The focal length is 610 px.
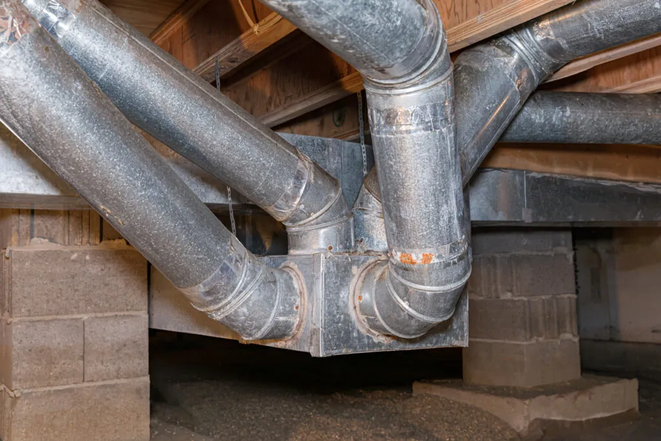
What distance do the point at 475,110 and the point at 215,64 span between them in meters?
0.84

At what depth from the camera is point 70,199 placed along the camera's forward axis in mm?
1832

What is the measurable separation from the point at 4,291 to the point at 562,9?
2478mm

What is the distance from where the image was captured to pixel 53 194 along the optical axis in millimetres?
1738

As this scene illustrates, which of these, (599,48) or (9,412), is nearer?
(599,48)

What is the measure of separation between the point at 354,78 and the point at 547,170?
1.20 m

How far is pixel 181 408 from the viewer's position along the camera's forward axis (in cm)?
389

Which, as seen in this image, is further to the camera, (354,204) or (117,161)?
(354,204)

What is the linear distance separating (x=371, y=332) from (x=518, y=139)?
843 mm

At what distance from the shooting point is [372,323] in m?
1.56

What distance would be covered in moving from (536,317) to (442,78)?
9.17 ft

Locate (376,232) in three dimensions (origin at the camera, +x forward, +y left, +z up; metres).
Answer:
(1.77, -0.13, -0.04)

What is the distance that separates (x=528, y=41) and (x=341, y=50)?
2.41ft

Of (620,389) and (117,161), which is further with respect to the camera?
(620,389)

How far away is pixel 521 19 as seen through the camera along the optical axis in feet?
4.71

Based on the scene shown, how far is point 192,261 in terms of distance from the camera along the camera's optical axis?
134 cm

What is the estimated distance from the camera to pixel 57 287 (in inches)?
106

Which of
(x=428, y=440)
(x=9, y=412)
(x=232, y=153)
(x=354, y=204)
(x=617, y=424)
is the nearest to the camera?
(x=232, y=153)

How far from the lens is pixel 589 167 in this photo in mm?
2805

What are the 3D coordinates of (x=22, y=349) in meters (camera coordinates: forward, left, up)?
(2.60, 1.32, -0.55)

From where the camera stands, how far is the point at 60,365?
8.73ft

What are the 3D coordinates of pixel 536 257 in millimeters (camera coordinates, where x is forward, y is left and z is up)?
(3734, -1268, -230)

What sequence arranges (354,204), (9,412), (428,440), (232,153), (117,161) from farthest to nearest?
(428,440) > (9,412) > (354,204) > (232,153) > (117,161)
